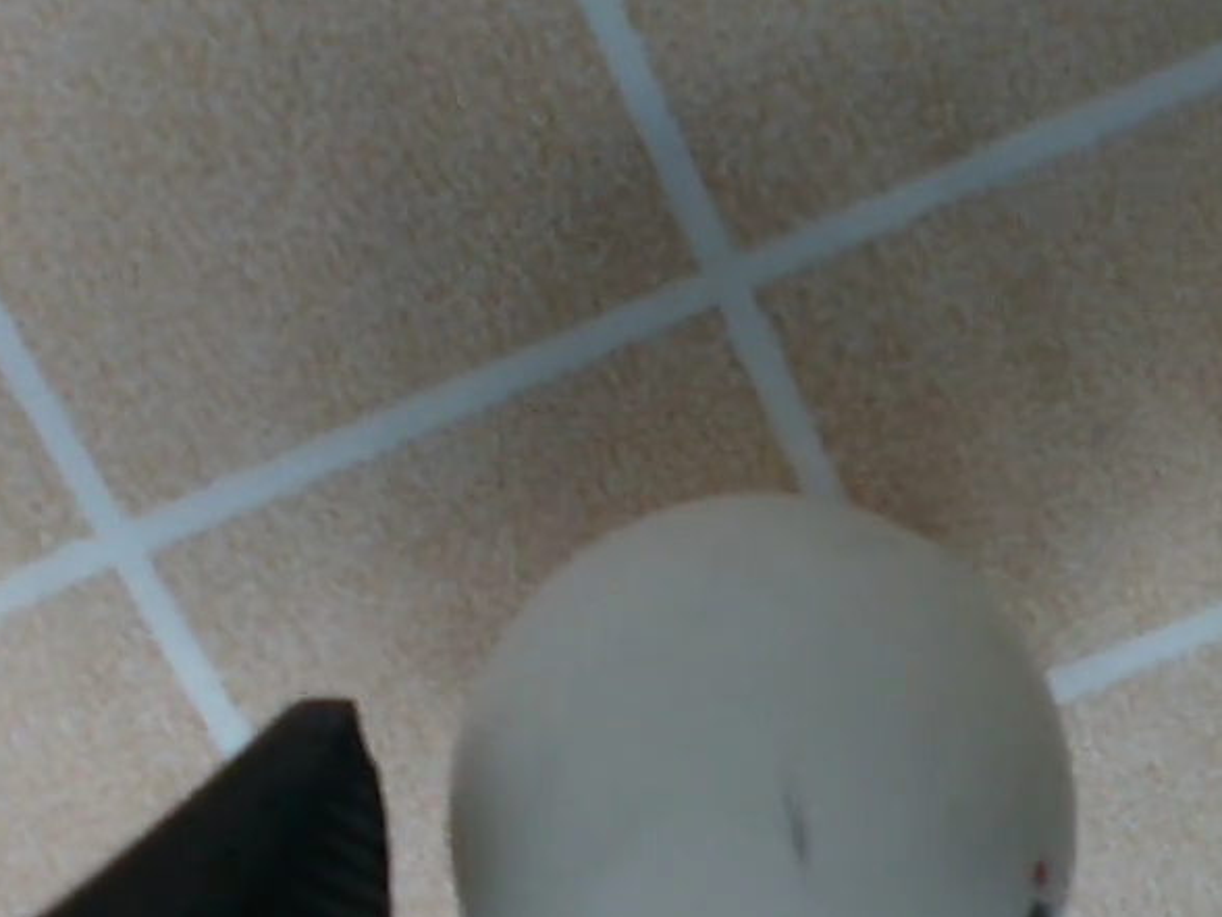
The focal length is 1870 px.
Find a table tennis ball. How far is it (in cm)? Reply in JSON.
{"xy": [759, 778], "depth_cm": 10.3}
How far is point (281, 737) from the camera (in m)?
0.107
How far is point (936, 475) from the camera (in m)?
0.137
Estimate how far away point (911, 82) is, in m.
0.130
